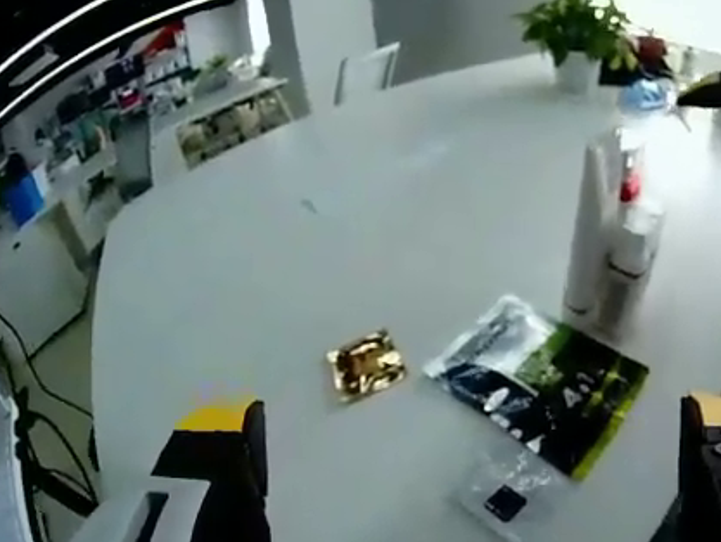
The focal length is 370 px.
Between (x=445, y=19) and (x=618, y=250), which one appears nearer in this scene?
(x=618, y=250)

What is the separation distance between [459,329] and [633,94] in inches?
34.01

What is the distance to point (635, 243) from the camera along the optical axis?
0.653 feet

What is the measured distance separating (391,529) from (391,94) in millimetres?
1154

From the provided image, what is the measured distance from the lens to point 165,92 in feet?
12.99

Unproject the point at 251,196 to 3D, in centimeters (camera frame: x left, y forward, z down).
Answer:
(21.8, 68.7, -13.8)

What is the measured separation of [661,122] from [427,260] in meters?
0.71

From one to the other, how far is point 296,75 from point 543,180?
2482mm

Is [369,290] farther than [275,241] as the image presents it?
No

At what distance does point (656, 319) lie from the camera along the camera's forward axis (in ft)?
0.84

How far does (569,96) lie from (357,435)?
990mm

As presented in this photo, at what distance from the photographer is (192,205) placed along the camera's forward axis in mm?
742

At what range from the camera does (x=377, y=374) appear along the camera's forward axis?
31.4 cm

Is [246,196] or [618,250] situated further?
[246,196]

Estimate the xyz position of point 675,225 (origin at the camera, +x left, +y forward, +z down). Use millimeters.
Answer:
(-392, 334, -53)

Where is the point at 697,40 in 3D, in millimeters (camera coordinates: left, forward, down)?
(-1741, 1043, -1284)

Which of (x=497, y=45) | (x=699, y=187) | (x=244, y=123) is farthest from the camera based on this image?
(x=244, y=123)

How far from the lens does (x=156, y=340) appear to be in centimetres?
42.9

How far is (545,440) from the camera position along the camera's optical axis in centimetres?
22.0

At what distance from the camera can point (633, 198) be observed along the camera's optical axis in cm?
21.9

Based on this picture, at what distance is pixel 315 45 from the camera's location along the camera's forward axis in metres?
2.31

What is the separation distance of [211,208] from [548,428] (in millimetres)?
689

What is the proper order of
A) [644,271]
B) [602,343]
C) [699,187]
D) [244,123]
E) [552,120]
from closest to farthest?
[644,271] → [602,343] → [699,187] → [552,120] → [244,123]
